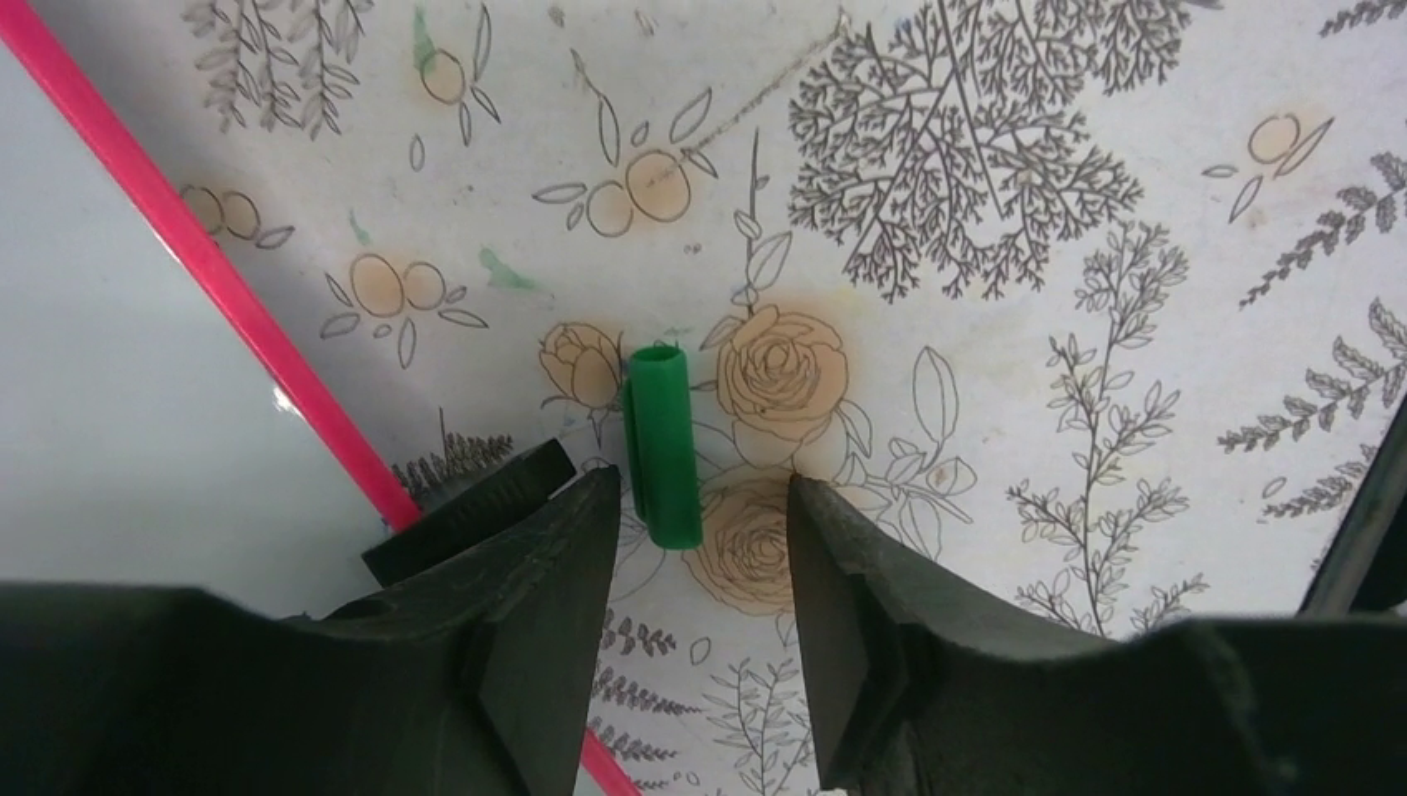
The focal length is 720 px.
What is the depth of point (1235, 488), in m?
0.141
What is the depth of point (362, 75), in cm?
12.5
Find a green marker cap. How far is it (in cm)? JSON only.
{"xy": [657, 377], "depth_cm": 13.4}
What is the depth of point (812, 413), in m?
0.144
